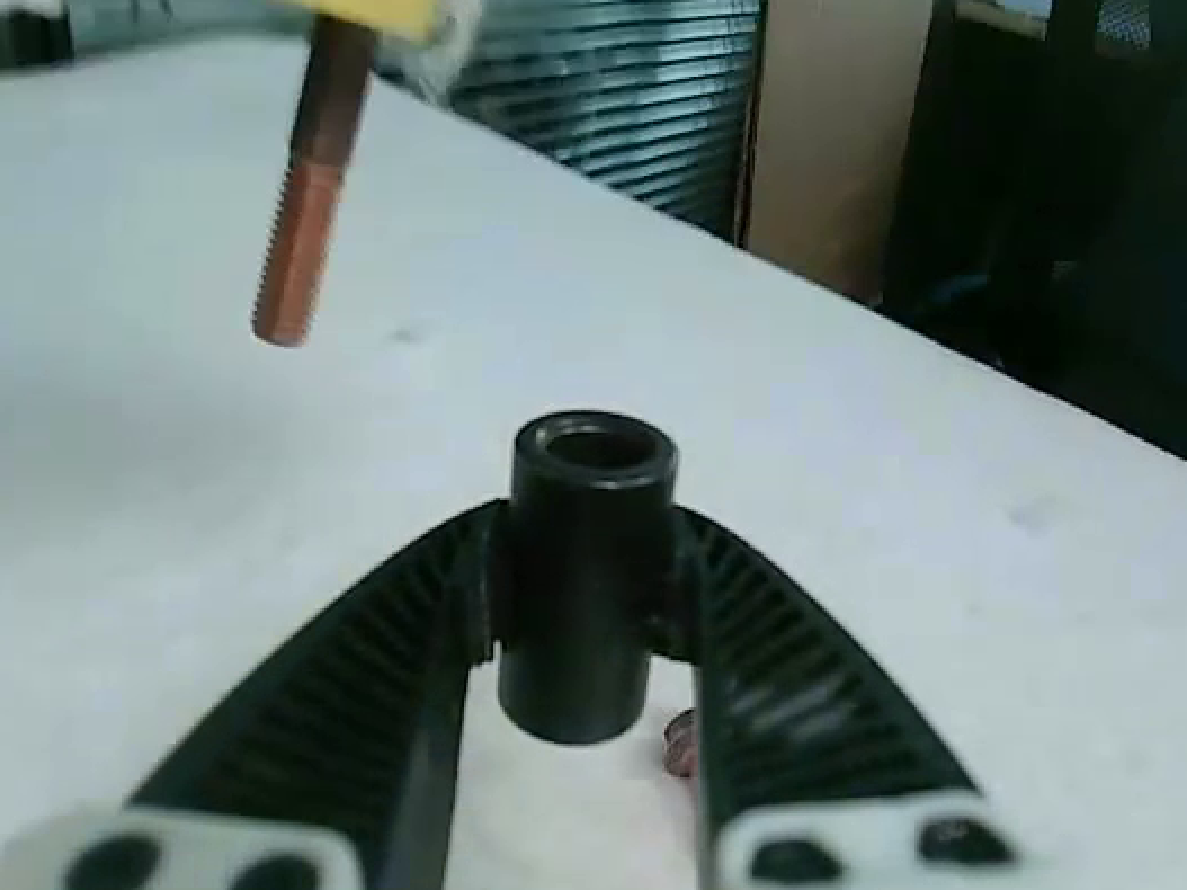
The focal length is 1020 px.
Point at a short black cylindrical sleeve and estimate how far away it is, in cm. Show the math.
Location: (591, 611)
Endpoints: (570, 745), (603, 413)
Size in the image = √((603 − 570)² + (745 − 413)²) = 334 px
Actual size ≈ 4.2 cm
Depth = focal length × actual size ÷ size in the image = 1020 × 4.2 ÷ 334 = 12.8 cm
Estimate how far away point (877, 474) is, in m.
0.380
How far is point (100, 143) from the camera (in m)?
0.528
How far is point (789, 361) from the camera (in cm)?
44.2
